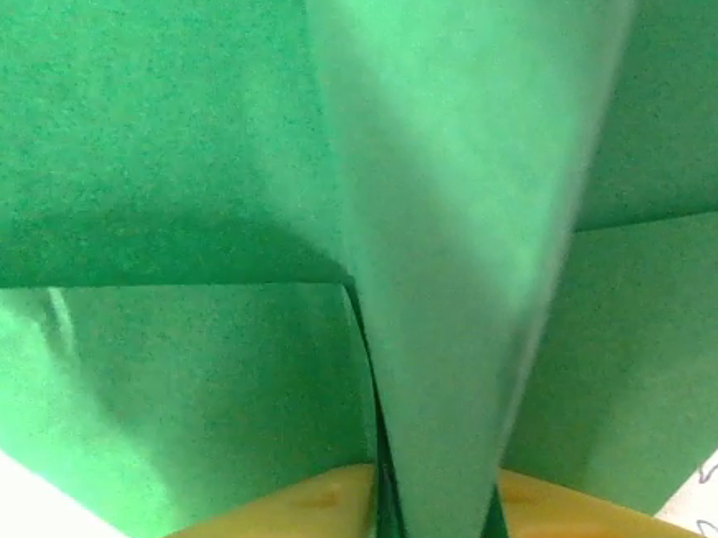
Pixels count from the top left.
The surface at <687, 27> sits 6 cm from the camera.
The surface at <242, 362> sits 8 cm from the camera.
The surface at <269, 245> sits 7 cm from the camera.
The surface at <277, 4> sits 6 cm from the camera.
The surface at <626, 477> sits 8 cm from the camera.
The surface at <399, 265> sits 7 cm from the camera.
